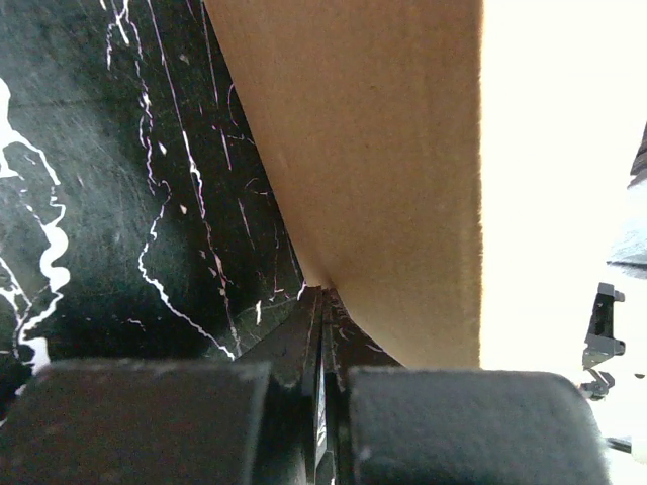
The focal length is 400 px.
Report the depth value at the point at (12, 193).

Around 7.3 cm

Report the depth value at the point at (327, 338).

Around 10.4 cm

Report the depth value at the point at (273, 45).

Around 9.3 cm

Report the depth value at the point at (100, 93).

Around 8.5 cm

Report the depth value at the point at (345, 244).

Around 11.9 cm

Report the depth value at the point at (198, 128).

Around 11.1 cm

